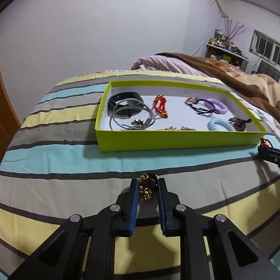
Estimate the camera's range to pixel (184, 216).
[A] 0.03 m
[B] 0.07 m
[B]
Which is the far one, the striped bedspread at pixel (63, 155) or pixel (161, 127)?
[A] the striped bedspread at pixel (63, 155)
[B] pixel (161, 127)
[B]
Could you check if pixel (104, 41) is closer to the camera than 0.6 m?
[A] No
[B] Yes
[A]
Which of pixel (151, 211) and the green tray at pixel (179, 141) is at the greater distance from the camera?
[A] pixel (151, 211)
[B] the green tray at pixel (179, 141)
[B]
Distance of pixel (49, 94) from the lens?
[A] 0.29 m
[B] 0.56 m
[A]
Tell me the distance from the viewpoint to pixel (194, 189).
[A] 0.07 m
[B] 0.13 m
[B]
